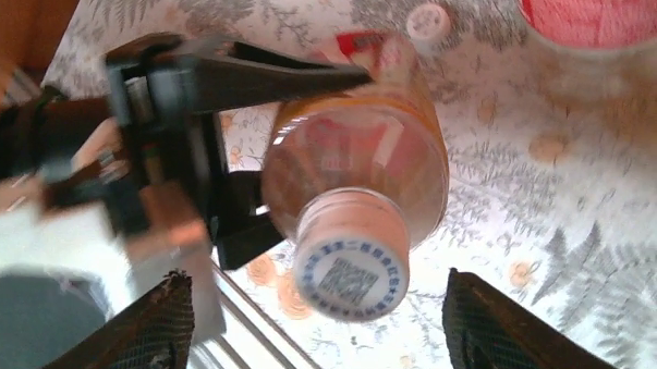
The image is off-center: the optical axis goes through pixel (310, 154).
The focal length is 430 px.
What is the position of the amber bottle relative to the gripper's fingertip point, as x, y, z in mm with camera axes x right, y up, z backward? 27, 35, -38
